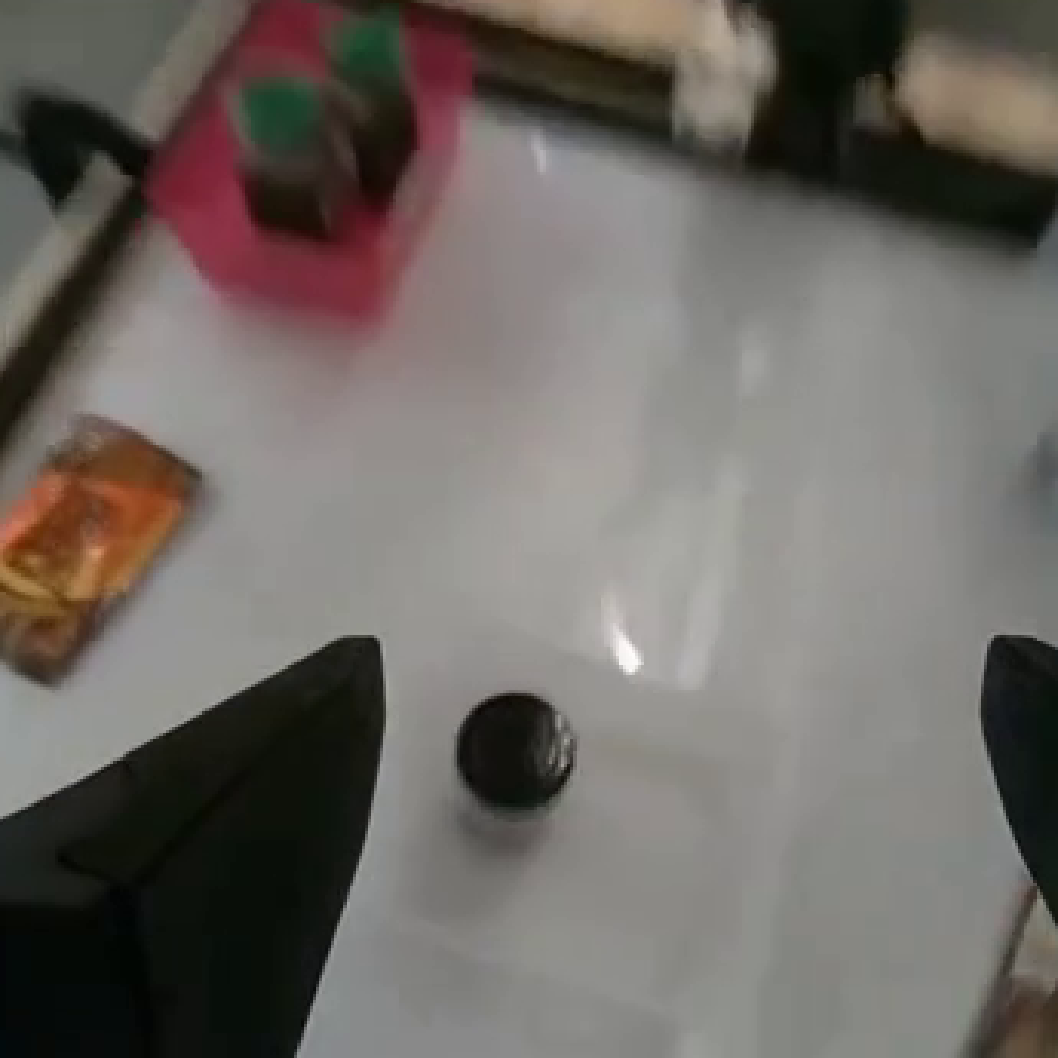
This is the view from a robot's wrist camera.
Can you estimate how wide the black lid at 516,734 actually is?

4.2 cm

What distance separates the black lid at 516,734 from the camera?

36.5 cm

